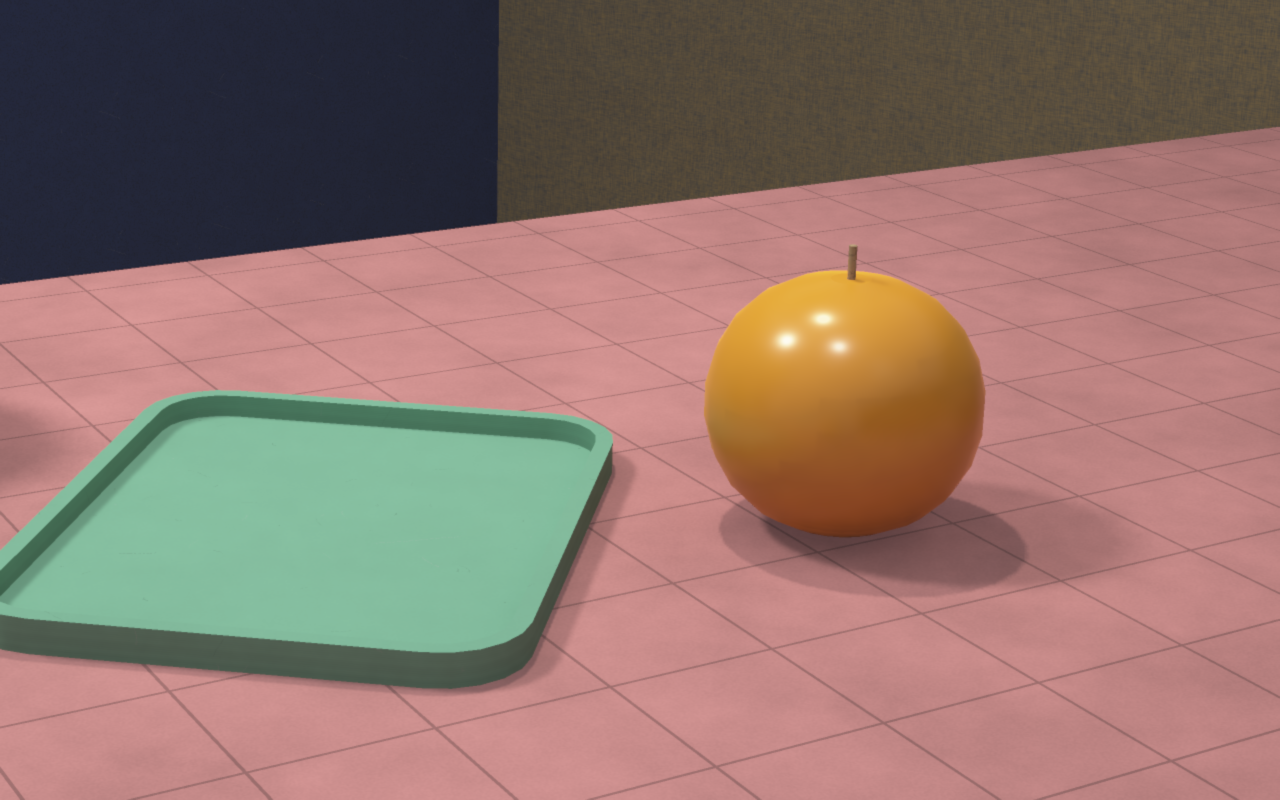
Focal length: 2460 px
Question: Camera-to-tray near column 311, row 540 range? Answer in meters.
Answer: approx. 0.718 m

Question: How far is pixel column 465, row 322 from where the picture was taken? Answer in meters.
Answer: approx. 0.937 m

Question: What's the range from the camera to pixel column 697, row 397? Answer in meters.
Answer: approx. 0.860 m

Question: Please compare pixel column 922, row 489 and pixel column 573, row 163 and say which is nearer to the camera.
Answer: pixel column 922, row 489

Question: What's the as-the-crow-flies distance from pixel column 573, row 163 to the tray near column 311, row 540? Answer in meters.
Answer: approx. 3.303 m

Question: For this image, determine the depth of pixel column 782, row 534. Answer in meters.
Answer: approx. 0.741 m

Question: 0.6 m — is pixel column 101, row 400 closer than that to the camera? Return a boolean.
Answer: false

